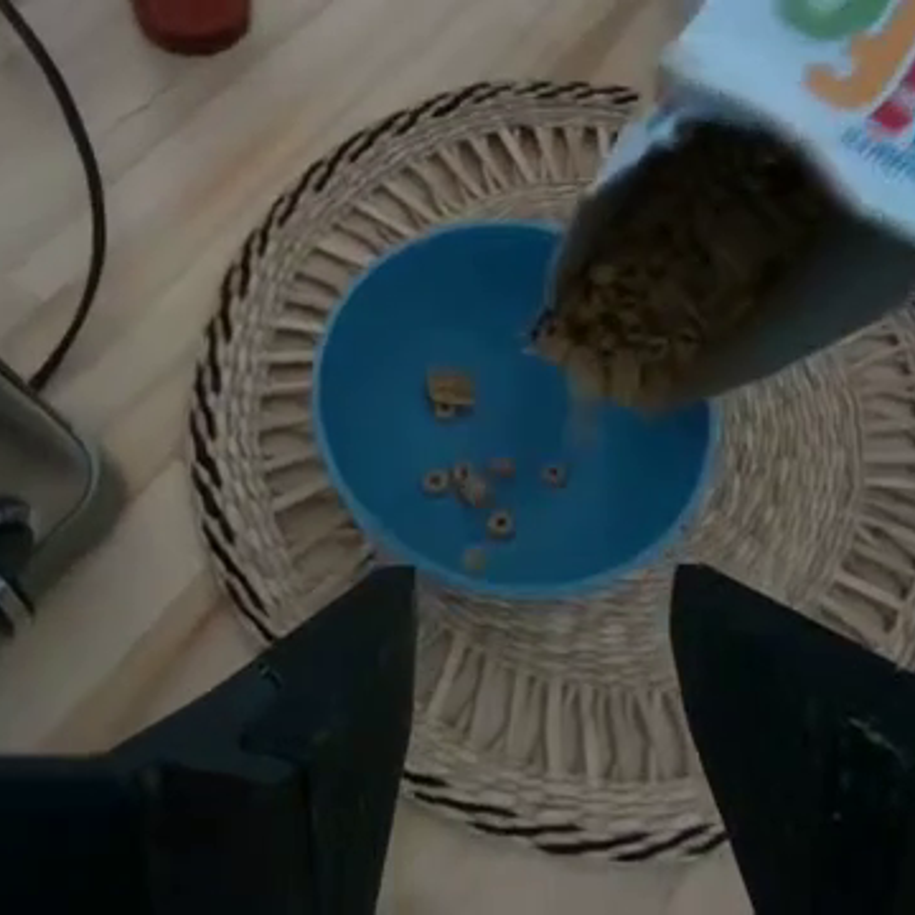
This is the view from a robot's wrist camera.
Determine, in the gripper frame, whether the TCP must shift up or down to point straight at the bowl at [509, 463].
down
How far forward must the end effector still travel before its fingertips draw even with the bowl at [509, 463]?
24.4 cm
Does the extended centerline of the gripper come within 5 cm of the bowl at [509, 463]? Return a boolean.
false
